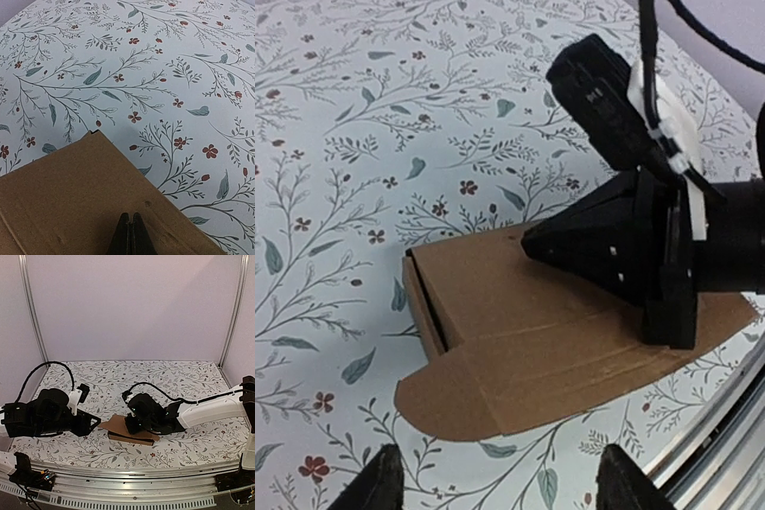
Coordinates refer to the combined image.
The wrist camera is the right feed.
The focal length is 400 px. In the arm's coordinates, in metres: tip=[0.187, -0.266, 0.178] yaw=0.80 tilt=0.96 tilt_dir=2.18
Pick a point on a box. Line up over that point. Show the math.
Box: at (528, 334)
Going straight down, the gripper lands at: (432, 460)
Error right in the image: about 0.034 m
Error up in the image: about 0.061 m
Image right, in the arm's axes = (cos(yaw), sin(yaw)) = (cos(0.80), sin(0.80)) = (0.697, 0.717)
Image up, in the arm's axes = (-sin(yaw), cos(yaw)) = (-0.717, 0.697)
Move = error right * image right + error up * image up = 0.034 * (0.697, 0.717) + 0.061 * (-0.717, 0.697) = (-0.020, 0.067) m
Target = tip + move = (0.187, -0.266) + (-0.020, 0.067) = (0.167, -0.199) m
Distance to move = sqrt((-0.020)^2 + 0.067^2) = 0.070 m
Lined up before moving (within 0.02 m)? 0.070 >= 0.02, so no
